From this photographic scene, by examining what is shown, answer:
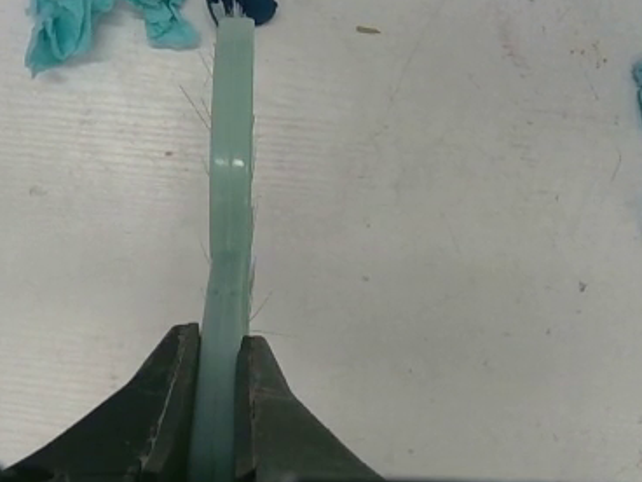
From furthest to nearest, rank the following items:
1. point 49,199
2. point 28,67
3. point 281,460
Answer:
1. point 49,199
2. point 28,67
3. point 281,460

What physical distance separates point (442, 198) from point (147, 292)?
16.7cm

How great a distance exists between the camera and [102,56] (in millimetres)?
350

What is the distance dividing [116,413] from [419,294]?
1.002 ft

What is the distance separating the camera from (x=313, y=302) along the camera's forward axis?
14.78 inches

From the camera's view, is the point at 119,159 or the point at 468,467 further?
the point at 468,467

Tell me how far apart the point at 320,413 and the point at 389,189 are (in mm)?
128

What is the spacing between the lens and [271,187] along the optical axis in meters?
0.368

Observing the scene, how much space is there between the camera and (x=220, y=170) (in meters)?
0.170

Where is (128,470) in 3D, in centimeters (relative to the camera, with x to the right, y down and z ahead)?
(-2.1, 2.5, 7.1)

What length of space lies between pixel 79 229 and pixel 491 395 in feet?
0.804

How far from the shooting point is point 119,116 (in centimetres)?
35.3

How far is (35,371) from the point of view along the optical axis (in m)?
0.353

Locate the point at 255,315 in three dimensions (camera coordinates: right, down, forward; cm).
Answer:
(-3.6, 4.0, 37.1)

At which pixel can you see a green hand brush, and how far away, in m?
(231, 158), 0.171 m

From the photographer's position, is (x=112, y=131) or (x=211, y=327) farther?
(x=112, y=131)

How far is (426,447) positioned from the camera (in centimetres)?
39.0

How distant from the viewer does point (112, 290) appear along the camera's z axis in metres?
0.358
